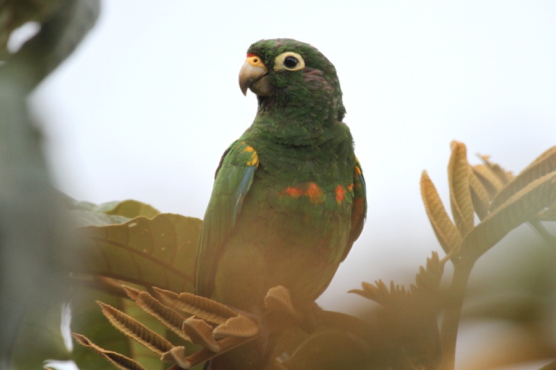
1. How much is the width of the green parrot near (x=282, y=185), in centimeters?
11.3 centimetres
